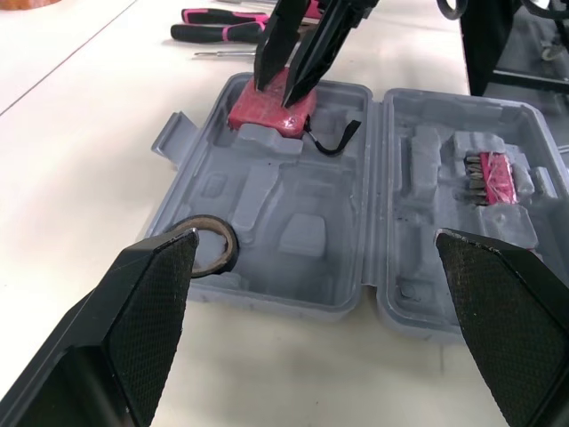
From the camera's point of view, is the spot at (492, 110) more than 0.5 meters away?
no
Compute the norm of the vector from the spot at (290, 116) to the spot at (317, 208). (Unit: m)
0.077 meters
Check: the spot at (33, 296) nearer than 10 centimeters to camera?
no
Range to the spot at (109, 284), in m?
0.066 meters
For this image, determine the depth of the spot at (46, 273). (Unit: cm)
19.7 centimeters
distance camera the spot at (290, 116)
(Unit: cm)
25.5 centimeters
